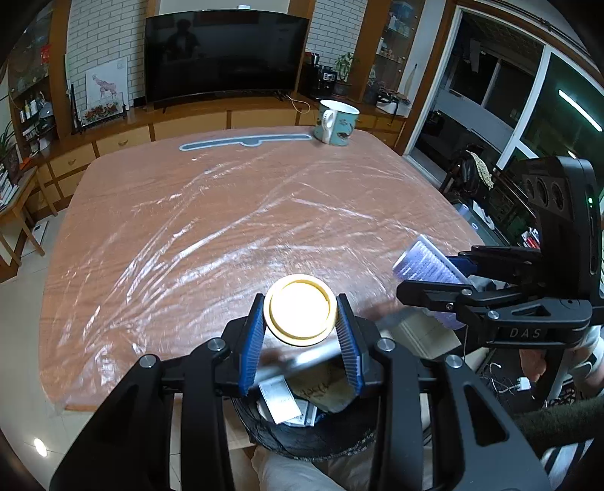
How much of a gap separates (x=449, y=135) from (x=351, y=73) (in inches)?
72.81

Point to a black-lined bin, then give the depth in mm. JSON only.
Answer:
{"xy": [302, 431], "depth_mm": 312}

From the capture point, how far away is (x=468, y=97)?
2395 mm

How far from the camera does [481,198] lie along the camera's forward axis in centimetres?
151.0

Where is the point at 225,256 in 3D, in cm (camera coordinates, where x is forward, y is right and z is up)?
(23.3, -7.7, -0.9)

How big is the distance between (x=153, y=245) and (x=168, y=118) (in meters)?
1.514

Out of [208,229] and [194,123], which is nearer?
[208,229]

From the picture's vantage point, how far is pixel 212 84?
1333 millimetres

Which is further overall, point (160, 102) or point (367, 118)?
point (367, 118)

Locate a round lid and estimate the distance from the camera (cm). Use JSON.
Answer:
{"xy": [300, 315], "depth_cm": 10.1}

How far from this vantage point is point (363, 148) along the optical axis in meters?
0.482

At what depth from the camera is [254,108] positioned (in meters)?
1.491

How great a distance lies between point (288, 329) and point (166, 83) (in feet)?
6.065

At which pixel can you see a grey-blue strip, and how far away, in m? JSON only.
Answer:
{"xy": [245, 142], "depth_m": 0.404}

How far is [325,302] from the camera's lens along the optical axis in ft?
0.351

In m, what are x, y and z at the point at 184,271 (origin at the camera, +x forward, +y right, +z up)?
(0.212, -0.115, -0.024)

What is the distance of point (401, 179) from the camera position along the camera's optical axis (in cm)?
42.0

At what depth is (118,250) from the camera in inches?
8.18

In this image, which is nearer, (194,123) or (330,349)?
(330,349)

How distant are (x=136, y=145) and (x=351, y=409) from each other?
0.647 meters

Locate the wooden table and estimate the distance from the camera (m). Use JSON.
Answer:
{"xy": [227, 212], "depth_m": 0.275}
